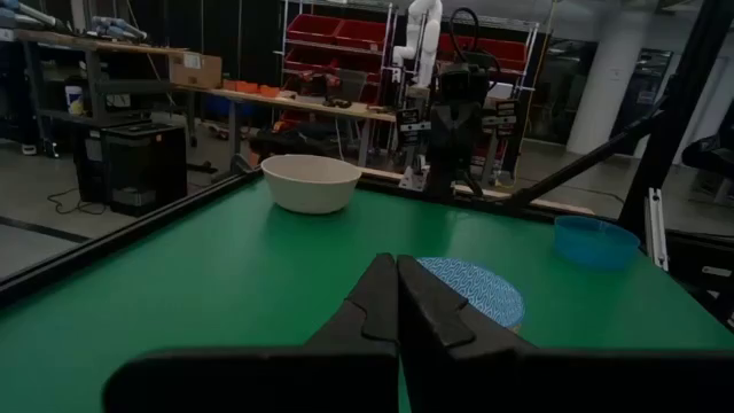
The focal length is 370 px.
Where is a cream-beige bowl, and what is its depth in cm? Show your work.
Pixel: (322, 193)
Edges: (268, 184), (356, 184)
Apparent span = 356 − 268 = 88 px
Actual span ≈ 14.5 cm
Distance = focal length × actual span / apparent span = 370 × 14.5 / 88 = 61.0 cm
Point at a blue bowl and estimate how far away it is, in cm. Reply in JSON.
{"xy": [598, 244], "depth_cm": 55.8}
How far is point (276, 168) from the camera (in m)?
0.706
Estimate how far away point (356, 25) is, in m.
3.490
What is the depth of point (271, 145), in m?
2.572
